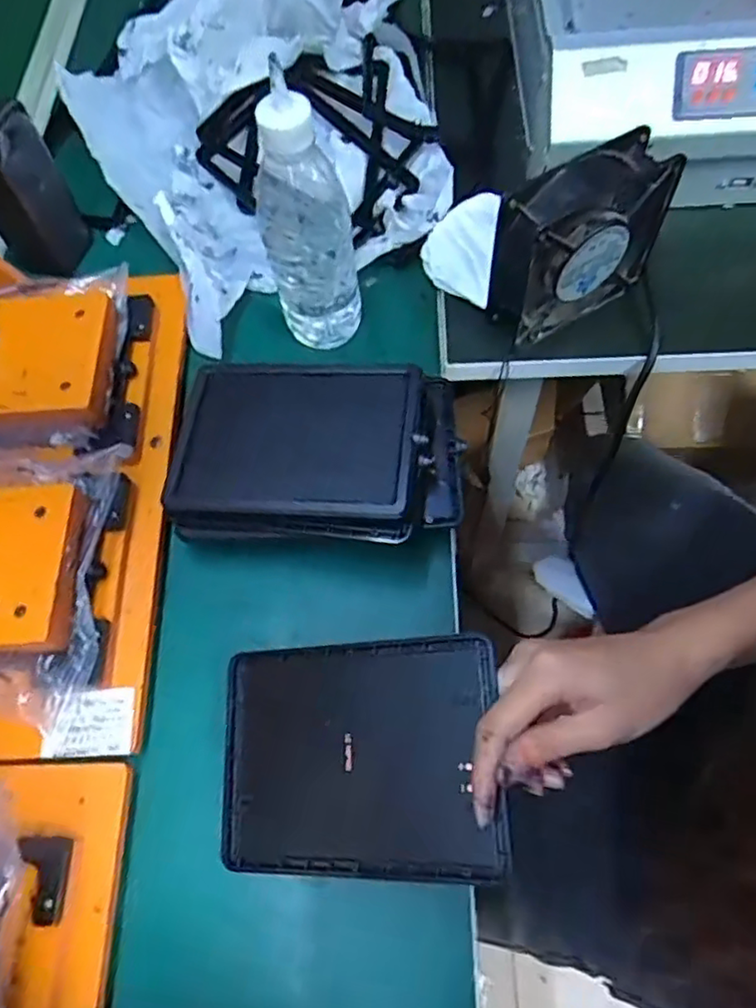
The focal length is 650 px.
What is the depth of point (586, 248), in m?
0.44
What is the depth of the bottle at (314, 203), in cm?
44.8
